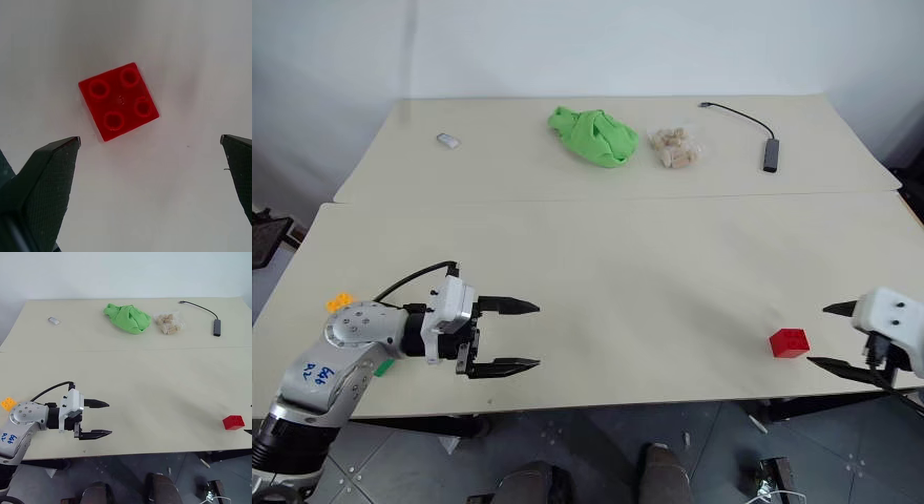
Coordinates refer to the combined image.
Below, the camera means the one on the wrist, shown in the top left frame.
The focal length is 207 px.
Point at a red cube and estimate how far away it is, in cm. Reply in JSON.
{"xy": [118, 101], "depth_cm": 11.3}
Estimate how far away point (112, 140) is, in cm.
12.7
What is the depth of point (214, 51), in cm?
16.8
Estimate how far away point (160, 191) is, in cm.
14.1
